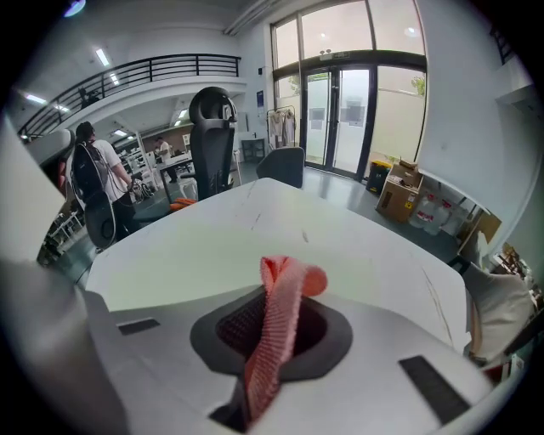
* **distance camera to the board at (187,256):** 218 millimetres
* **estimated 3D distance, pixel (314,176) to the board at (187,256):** 3039 millimetres
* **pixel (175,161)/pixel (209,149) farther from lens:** pixel (175,161)
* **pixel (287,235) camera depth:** 254 millimetres
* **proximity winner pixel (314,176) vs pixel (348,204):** pixel (348,204)
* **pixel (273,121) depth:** 2893 millimetres
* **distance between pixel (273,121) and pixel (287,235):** 3765 millimetres
